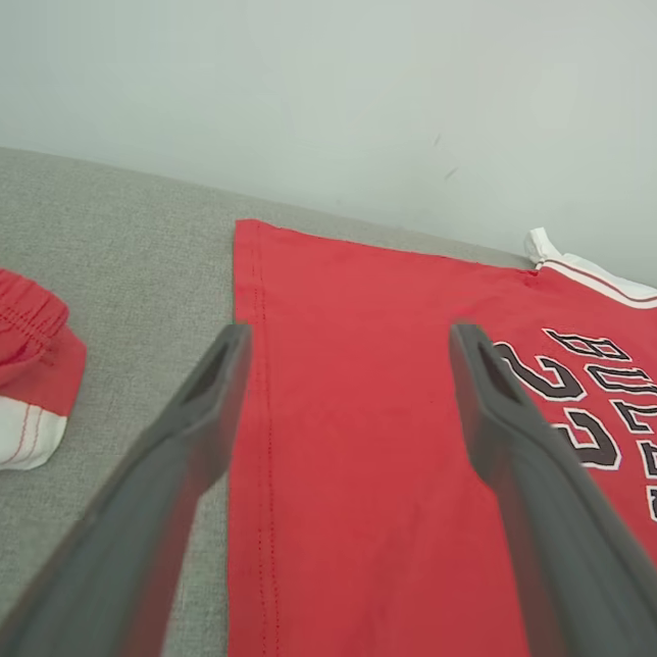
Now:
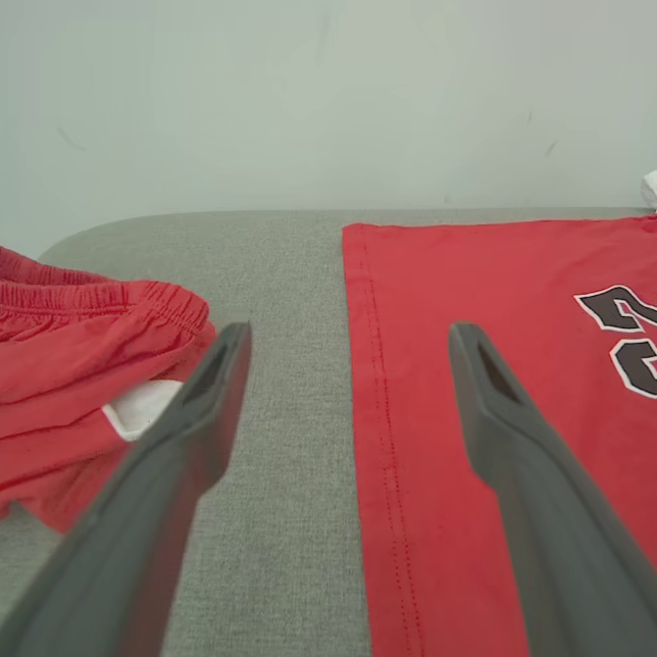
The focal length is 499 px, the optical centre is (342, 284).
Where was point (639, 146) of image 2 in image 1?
[523, 194]
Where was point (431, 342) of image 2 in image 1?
[322, 378]
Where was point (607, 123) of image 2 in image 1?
[502, 167]
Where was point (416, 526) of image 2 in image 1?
[288, 603]
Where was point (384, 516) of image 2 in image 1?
[253, 589]
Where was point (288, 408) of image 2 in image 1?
hidden
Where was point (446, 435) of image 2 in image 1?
[329, 491]
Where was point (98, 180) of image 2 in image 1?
out of view
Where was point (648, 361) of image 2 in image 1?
hidden
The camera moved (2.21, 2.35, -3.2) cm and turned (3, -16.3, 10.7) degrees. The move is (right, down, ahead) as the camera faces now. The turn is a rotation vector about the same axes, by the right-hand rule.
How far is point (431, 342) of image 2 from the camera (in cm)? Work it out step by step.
Match in image 1: (322, 378)
Lens distortion: small
With the camera's turn undone = (322, 378) rotated by (-3, 16.3, -10.7) degrees = (488, 398)
Shift in x = 488 - 431 = 57 px
Pixels from centre = 488 - 342 = 146 px
Depth = (focal length * move right - pixels from centre * move ahead) / shift = (499 * 2.21 - 146 * (-3.2)) / 57 = (1102.79 - (-467.2)) / 57 = 1569.99 / 57 = 27.5 cm
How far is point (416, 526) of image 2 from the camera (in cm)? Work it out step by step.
Match in image 1: (288, 603)
Lens distortion: small
With the camera's turn undone = (288, 603) rotated by (-3, 16.3, -10.7) degrees = (498, 642)
Shift in y = 642 - 526 = 116 px
Pixels from centre = 642 - 284 = 358 px
Depth = (focal length * move down - pixels from centre * move ahead) / shift = (499 * 2.35 - 358 * (-3.2)) / 116 = (1172.65 - (-1145.6)) / 116 = 2318.25 / 116 = 20.0 cm
